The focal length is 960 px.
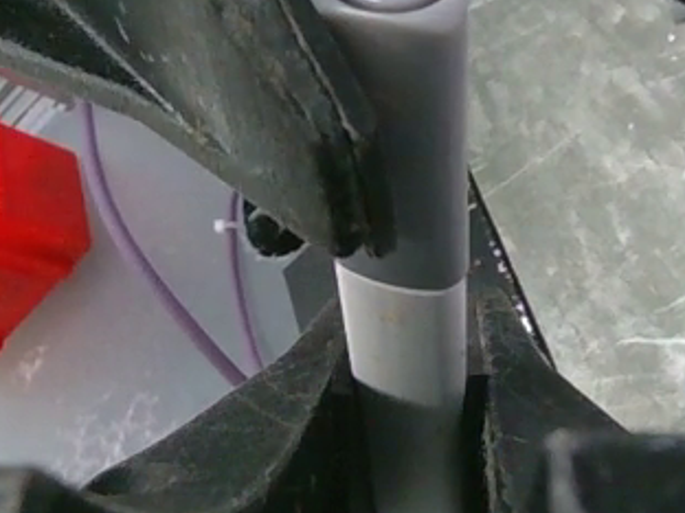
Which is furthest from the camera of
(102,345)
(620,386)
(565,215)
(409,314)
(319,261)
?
(102,345)

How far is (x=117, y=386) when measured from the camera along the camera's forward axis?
0.630 m

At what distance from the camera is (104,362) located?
64.9cm

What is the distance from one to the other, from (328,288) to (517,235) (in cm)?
12.0

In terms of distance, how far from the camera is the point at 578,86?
0.440 m

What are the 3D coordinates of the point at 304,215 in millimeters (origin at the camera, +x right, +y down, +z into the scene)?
(-3, -3, 75)

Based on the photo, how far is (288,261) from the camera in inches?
21.51

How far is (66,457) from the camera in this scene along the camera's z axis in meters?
0.645

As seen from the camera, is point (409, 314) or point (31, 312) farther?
point (31, 312)

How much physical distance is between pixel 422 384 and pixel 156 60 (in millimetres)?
42

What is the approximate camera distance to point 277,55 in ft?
0.214

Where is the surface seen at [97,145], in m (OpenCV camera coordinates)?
(-0.180, -0.084, 0.737)

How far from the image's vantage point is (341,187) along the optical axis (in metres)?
0.068

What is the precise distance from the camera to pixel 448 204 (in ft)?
0.269

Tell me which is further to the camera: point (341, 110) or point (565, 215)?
point (565, 215)

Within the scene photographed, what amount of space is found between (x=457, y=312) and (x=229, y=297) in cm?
48.2

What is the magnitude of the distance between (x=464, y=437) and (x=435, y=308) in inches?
0.88

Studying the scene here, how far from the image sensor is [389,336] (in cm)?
9.5

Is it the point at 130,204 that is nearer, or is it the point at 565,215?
the point at 565,215

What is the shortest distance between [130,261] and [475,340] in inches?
21.95

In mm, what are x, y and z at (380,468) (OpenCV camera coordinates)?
(5, 24, 111)

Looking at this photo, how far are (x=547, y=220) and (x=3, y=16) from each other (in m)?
0.351

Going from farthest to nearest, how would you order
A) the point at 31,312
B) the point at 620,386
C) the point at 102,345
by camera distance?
1. the point at 31,312
2. the point at 102,345
3. the point at 620,386
